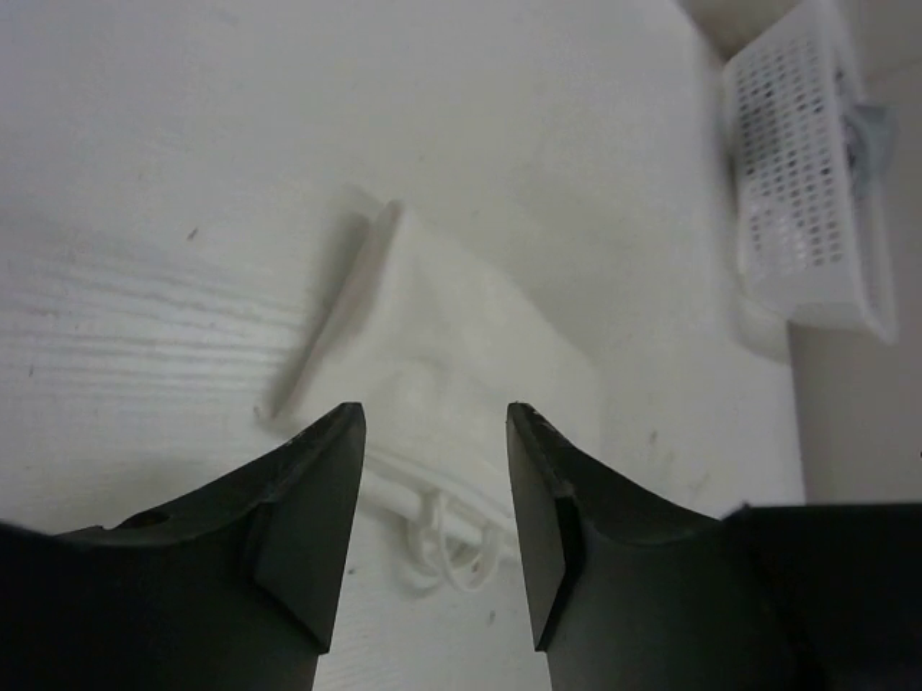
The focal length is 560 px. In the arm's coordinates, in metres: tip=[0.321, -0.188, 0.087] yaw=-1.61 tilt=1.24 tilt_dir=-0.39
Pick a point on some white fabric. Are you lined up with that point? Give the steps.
White fabric: pixel (430, 339)
Spot straight below the gripper: (282, 431)
Gap right in the image ≈ 0.054 m
Gap up in the image ≈ 0.040 m
Image right, in the arm's axes = (cos(yaw), sin(yaw)) = (cos(-1.61), sin(-1.61)) = (-0.039, -0.999)
Image up, in the arm's axes = (-sin(yaw), cos(yaw)) = (0.999, -0.039)
Move = gap right × image right + gap up × image up = 0.054 × (-0.039, -0.999) + 0.040 × (0.999, -0.039) = (0.038, -0.056) m
Target = tip + move = (0.321, -0.188) + (0.038, -0.056) = (0.359, -0.244) m
Length of the move = √(0.038² + (-0.056)²) = 0.068 m
Lined up (within 0.02 m)? 0.068 ≥ 0.02, so no
